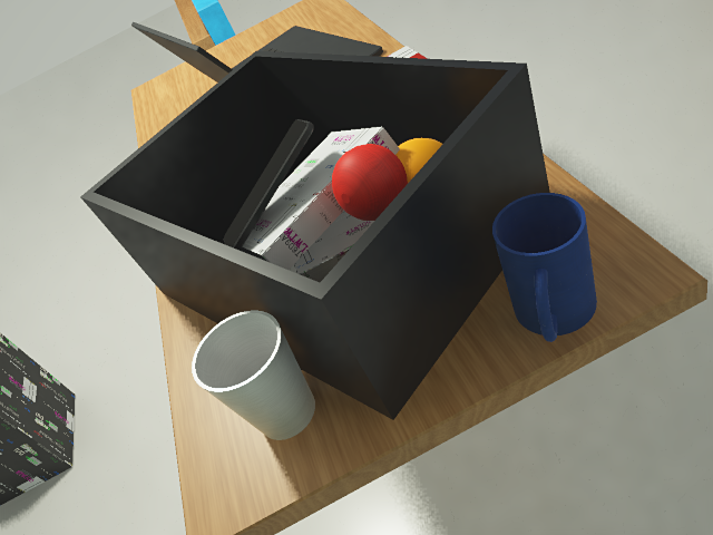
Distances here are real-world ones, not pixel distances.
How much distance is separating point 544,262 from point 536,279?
0.59 inches

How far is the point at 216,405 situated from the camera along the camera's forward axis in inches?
24.90

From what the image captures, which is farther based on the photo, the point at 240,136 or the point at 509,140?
the point at 240,136

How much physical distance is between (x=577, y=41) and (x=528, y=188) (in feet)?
6.29

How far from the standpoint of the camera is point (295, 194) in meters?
0.62

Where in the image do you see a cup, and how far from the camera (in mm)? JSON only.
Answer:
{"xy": [266, 392], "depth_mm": 512}

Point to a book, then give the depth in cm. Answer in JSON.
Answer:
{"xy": [306, 200], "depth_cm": 58.2}

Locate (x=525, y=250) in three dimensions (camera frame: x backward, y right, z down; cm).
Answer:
(-56.5, 15.7, -1.6)

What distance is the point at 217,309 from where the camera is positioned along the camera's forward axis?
2.182 ft

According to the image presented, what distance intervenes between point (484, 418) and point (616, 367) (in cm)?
89.4

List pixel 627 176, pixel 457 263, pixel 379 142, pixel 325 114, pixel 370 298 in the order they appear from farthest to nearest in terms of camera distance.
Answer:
pixel 627 176, pixel 325 114, pixel 379 142, pixel 457 263, pixel 370 298

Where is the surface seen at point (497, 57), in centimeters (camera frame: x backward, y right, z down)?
(-238.1, 55.2, -82.3)

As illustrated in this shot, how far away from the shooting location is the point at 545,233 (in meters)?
0.55

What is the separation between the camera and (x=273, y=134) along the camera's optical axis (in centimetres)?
85.1

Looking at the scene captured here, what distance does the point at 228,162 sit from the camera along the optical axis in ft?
2.66

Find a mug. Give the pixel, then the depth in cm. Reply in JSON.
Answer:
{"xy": [553, 268], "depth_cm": 48.6}

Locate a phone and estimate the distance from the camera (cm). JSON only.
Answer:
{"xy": [267, 183], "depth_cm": 59.1}

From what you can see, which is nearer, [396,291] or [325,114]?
[396,291]

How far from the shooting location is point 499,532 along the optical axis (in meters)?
1.16

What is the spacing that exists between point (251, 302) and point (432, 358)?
0.18 metres

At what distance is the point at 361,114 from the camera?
0.74 meters
